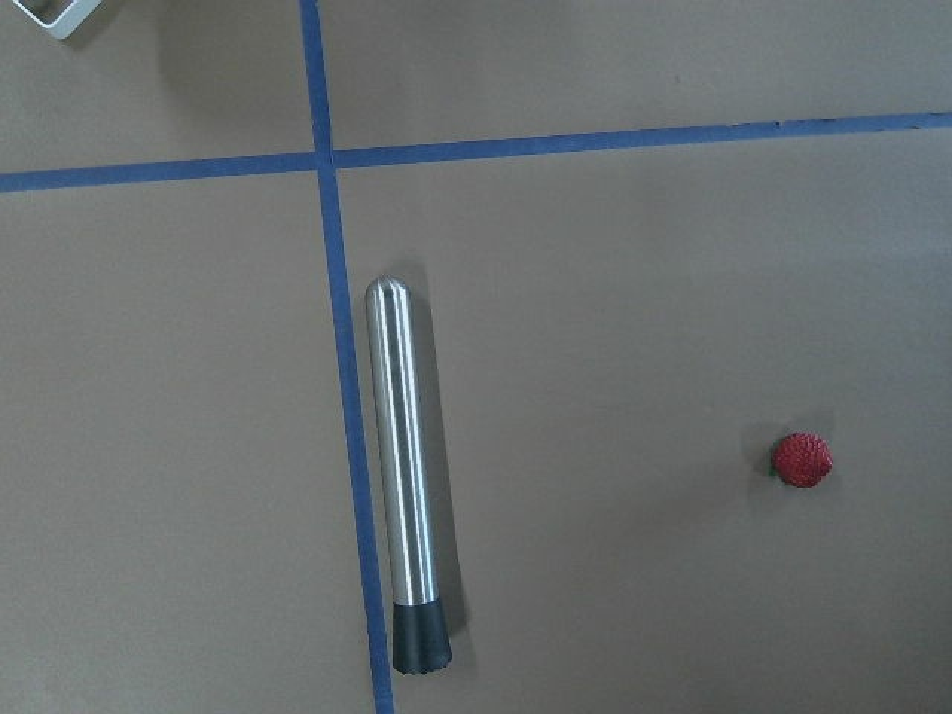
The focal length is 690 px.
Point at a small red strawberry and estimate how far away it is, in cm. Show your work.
Pixel: (801, 460)
Opposite edges: (782, 478), (822, 439)
Span in pixels = sqrt((822 - 782)^2 + (478 - 439)^2) = 56 px
Physical span: about 3.2 cm
Distance = focal length * physical span / span in pixels = 690 * 3.2 / 56 = 39.4 cm
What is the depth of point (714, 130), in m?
0.407
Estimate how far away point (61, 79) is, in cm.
36.1
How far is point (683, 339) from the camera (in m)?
0.405
